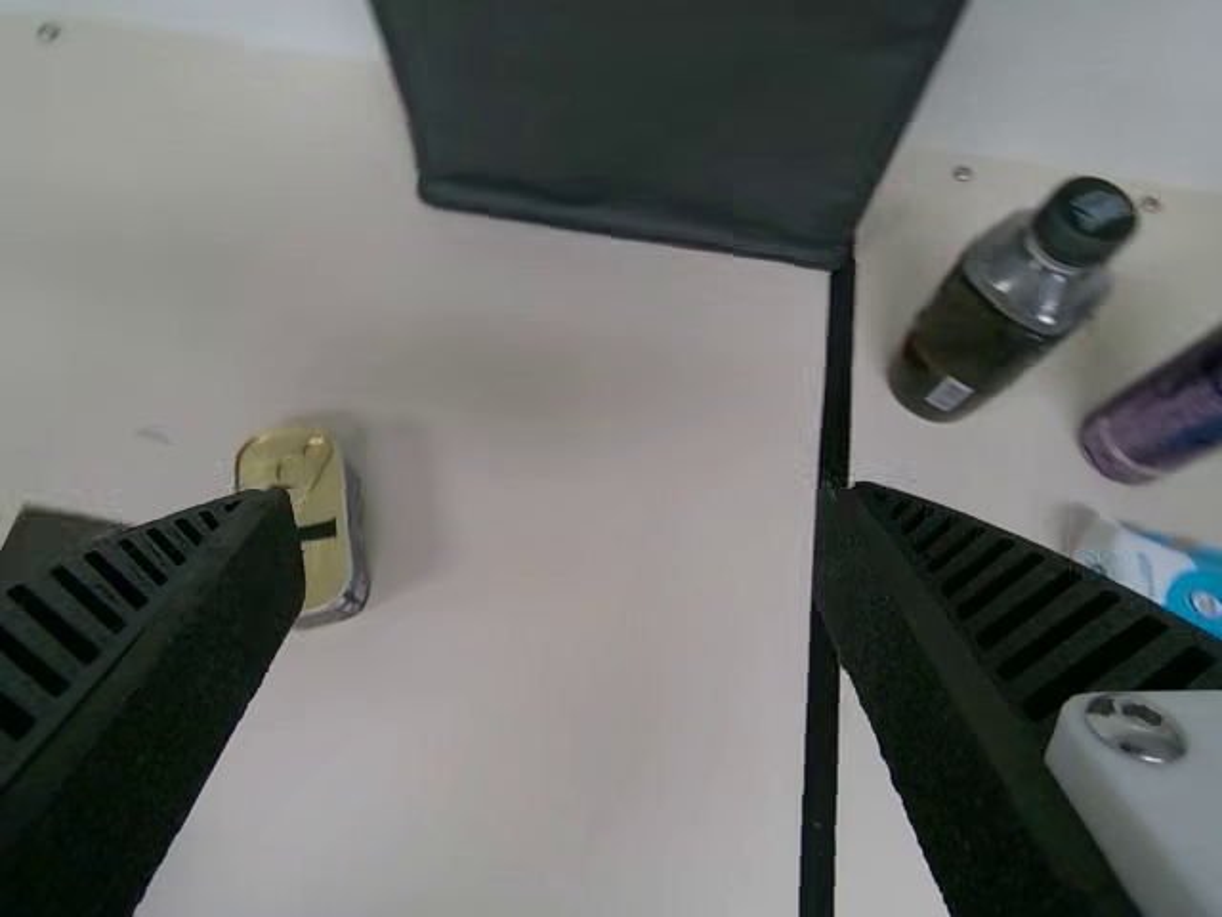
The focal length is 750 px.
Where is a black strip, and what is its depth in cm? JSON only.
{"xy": [837, 390], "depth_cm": 48.9}
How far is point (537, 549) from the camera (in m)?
0.43
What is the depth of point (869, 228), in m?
0.54
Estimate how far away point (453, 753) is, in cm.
39.0
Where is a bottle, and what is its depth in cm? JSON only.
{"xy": [1033, 277], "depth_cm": 36.6}
